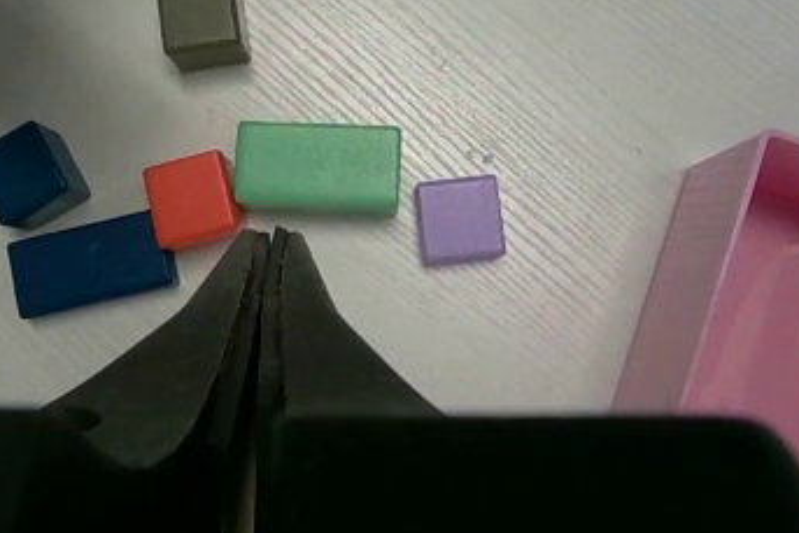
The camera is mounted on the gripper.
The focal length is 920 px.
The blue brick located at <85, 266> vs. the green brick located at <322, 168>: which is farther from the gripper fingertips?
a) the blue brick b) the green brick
a

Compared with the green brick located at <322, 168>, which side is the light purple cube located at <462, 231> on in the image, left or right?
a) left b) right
b

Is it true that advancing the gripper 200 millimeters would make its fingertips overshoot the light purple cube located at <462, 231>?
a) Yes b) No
a

